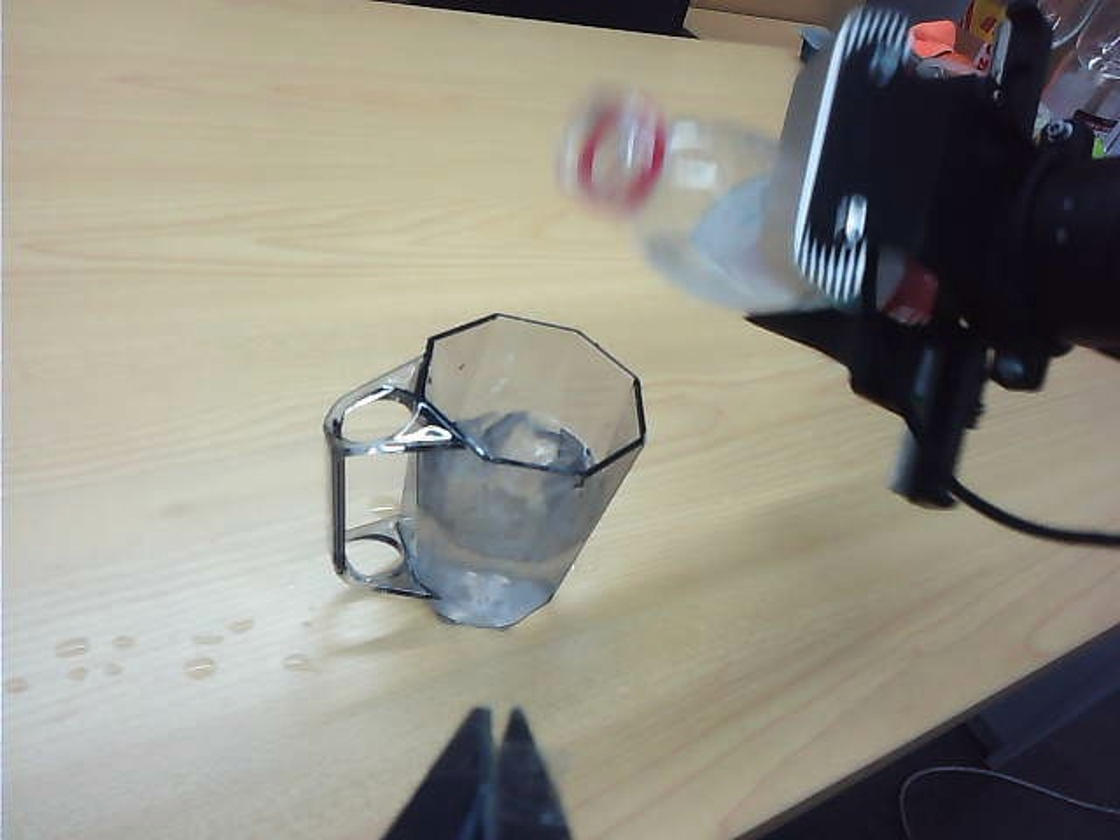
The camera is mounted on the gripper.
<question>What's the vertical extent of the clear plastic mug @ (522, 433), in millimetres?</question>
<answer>Its top is 106 mm up.</answer>
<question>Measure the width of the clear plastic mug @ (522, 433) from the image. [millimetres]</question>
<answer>About 97 mm across.</answer>
